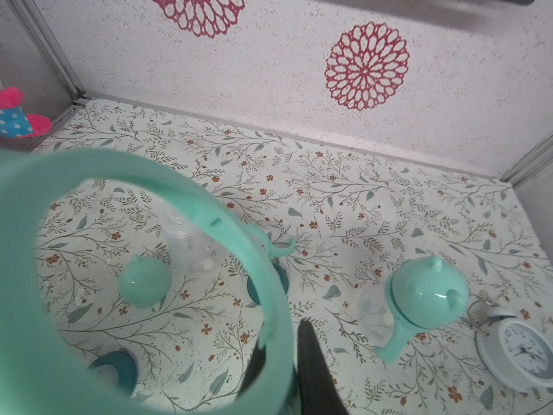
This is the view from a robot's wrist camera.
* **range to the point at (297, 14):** 45 cm
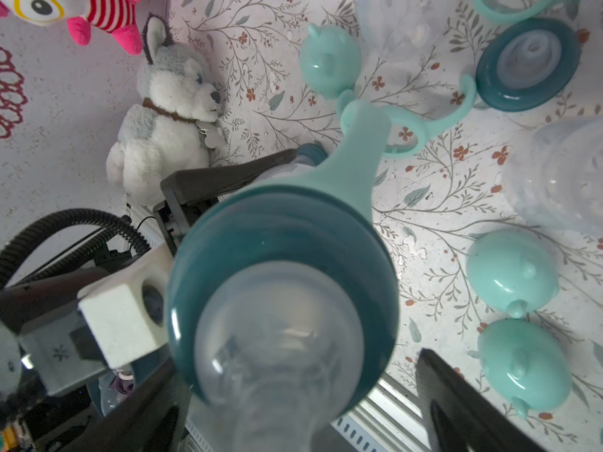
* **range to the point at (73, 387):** 12 cm
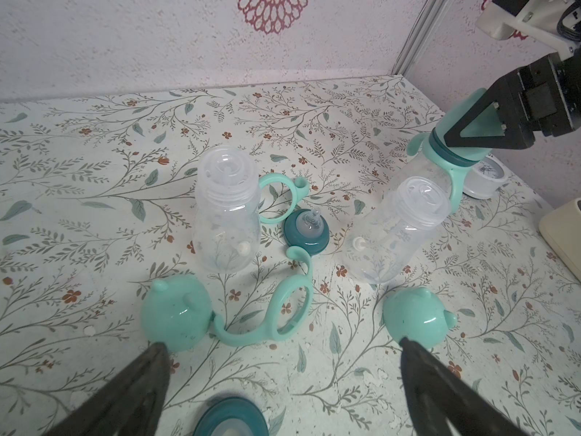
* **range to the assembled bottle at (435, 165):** 33 cm
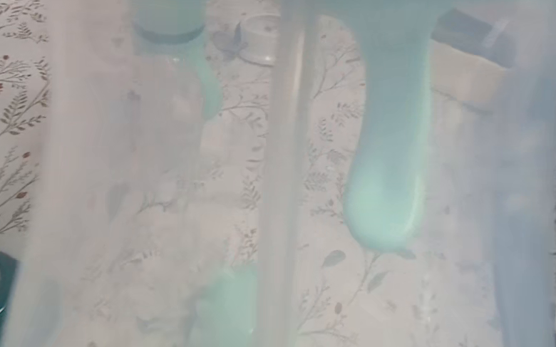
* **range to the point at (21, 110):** 44 cm
